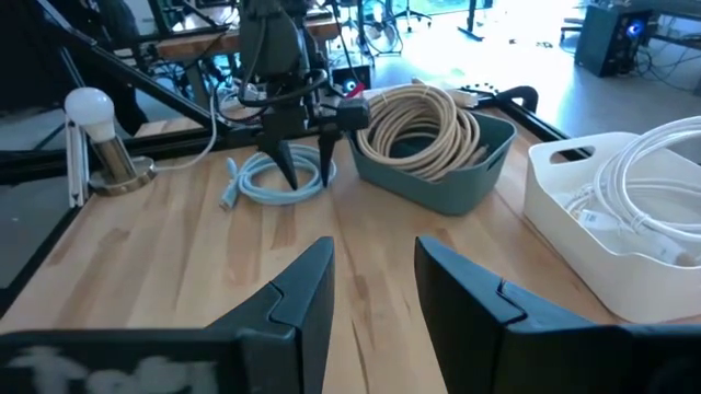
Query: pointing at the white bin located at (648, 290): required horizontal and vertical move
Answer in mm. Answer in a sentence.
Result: To face the white bin located at (648, 290) head-on, the hand should translate 230 mm right and 115 mm down.
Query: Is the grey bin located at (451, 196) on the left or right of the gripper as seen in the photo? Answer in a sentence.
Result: The grey bin located at (451, 196) lies to the gripper's right.
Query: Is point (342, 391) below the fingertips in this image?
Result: Yes.
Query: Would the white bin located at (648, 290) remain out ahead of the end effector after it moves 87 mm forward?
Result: Yes
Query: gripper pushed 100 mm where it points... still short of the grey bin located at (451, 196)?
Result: Yes
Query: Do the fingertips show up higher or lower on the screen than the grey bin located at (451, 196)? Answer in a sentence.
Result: The fingertips are lower in the photo.
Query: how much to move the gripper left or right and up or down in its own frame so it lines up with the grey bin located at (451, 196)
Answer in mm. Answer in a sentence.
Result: To center the grey bin located at (451, 196) on the tool axis, the gripper moves 111 mm right and 94 mm down.
